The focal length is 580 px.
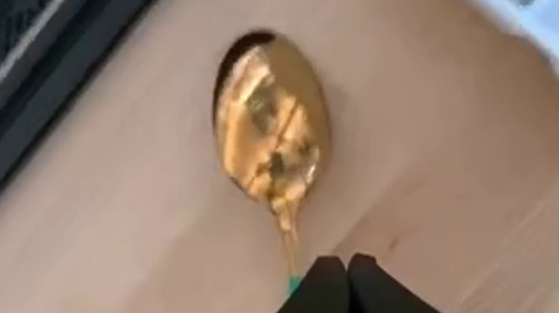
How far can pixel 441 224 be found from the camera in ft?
0.698

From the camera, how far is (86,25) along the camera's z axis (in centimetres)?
20.0

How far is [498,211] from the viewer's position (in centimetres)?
21.2

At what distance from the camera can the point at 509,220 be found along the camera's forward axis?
0.694 ft

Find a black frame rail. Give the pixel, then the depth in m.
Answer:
(58, 76), 0.203 m

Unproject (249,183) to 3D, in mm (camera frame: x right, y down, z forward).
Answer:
(-10, 10, 211)

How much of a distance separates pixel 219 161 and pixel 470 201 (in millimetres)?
94

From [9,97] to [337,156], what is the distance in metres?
0.116

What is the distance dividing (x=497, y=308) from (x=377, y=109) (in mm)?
88

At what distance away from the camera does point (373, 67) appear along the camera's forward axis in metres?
0.211

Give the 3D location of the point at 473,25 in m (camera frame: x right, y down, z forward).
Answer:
(0.070, -0.047, 0.209)

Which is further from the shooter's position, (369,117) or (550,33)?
(369,117)

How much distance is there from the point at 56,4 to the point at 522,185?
175mm

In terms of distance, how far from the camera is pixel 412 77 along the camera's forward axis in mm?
211

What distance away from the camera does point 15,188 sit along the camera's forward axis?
0.218 m

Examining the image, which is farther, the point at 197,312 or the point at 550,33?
the point at 197,312

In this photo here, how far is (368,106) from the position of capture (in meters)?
0.212
